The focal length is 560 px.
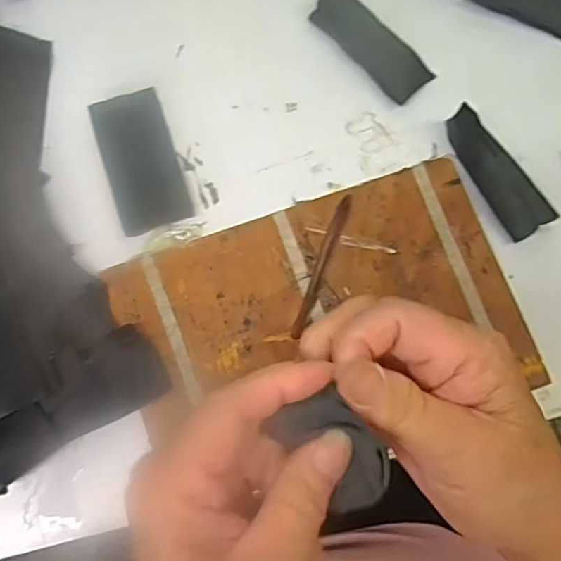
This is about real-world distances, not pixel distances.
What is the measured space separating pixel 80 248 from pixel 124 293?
0.050 metres

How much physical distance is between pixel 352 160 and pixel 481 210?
4.04 inches

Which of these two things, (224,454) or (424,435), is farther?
(424,435)

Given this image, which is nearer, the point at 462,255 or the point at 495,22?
the point at 462,255

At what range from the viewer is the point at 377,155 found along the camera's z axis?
441 millimetres

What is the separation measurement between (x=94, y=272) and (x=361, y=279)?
19.1cm

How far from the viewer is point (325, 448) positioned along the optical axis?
18.8 centimetres

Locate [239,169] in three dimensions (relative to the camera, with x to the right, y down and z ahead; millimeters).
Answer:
(-32, -85, 432)

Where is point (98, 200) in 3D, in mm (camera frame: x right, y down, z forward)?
(-138, -61, 414)

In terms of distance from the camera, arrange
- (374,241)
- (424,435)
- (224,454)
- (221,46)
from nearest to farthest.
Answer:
(224,454), (424,435), (374,241), (221,46)

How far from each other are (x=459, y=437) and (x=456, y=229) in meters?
0.244

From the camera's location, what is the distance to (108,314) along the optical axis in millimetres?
382

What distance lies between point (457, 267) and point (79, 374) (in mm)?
278

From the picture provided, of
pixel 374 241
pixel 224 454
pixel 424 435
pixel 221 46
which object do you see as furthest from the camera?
pixel 221 46

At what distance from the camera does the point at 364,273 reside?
0.403 meters

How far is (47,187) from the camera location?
0.410 m

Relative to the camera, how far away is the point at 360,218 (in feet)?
1.357

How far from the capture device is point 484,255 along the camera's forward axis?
16.28 inches

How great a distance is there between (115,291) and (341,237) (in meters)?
0.167

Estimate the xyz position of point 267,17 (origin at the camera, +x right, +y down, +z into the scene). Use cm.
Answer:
(-1.2, -21.4, 46.3)

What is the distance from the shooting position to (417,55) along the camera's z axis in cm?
46.2

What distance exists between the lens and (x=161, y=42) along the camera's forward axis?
0.455m

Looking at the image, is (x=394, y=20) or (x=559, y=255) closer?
(x=559, y=255)
